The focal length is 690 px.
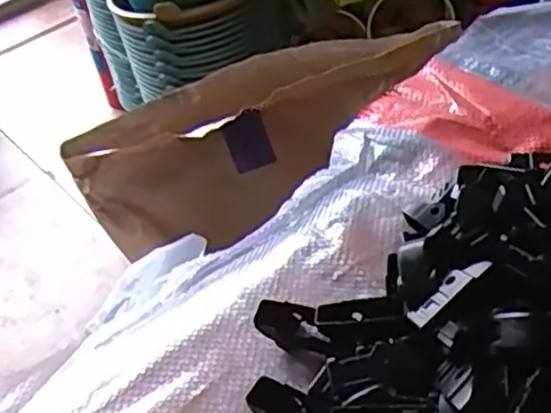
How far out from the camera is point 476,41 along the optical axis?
60.4cm

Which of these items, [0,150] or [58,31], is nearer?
[0,150]

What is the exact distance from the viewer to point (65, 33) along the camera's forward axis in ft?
6.859

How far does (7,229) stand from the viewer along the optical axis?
5.297ft

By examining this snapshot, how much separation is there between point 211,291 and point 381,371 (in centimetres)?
15.7

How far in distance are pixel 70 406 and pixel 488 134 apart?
0.342m

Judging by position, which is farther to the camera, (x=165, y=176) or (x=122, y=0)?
(x=122, y=0)

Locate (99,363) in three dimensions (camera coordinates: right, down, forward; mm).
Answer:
(-108, 97, 426)

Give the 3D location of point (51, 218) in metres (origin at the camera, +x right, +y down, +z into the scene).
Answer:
(-0.515, 0.029, 1.610)

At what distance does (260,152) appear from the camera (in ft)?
2.816

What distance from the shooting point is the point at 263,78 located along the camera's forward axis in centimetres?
88.4

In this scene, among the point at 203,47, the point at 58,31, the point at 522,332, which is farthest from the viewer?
the point at 58,31

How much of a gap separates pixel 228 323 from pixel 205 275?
0.056 meters

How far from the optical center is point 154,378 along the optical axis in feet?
1.306

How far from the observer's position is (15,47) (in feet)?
7.045

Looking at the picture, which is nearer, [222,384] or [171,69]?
[222,384]

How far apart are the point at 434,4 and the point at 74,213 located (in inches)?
36.44

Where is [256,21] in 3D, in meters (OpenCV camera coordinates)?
(-0.034, -0.331, 1.249)

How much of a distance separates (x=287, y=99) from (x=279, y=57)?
0.257 feet

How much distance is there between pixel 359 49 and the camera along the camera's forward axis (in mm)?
847

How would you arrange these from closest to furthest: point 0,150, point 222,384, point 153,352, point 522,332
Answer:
point 522,332 < point 222,384 < point 153,352 < point 0,150

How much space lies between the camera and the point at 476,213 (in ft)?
1.261

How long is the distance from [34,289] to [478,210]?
1269mm
